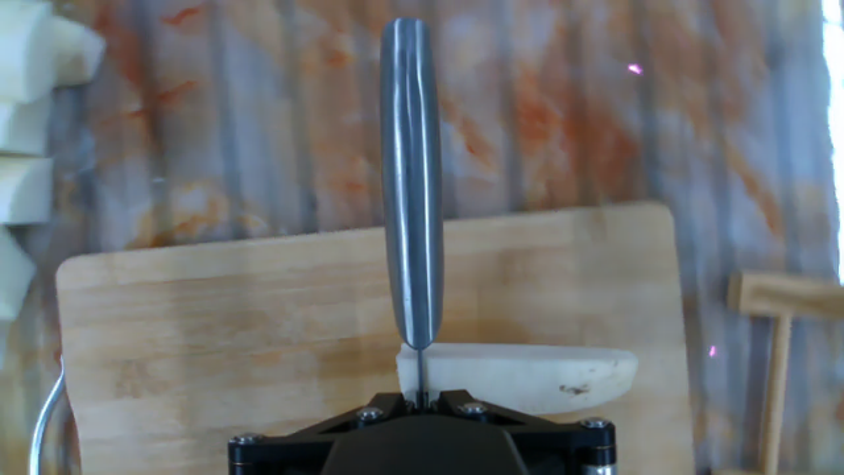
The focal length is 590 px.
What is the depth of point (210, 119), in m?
0.34
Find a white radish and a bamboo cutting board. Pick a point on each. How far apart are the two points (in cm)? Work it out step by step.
White radish: at (24, 170), depth ~ 30.9 cm
Bamboo cutting board: at (230, 337), depth ~ 32.2 cm
Gap in the image plane ~ 13.5 cm
Depth gap = 32.2 - 30.9 = 1.3 cm
Straight-line distance = sqrt(gap in the image plane**2 + depth gap**2) = sqrt(13.5**2 + 1.3**2) = 13.6 cm
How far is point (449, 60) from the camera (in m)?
0.34
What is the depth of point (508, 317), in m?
0.33
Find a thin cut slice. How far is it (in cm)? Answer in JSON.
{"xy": [537, 380], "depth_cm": 24.6}
